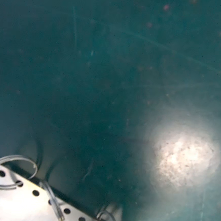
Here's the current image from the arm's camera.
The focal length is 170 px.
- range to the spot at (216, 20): 2.9 in
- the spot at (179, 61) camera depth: 3.1 in
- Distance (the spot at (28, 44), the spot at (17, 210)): 3.4 in
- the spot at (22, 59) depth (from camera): 3.1 in
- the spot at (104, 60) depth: 3.1 in
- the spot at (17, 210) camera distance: 3.7 in
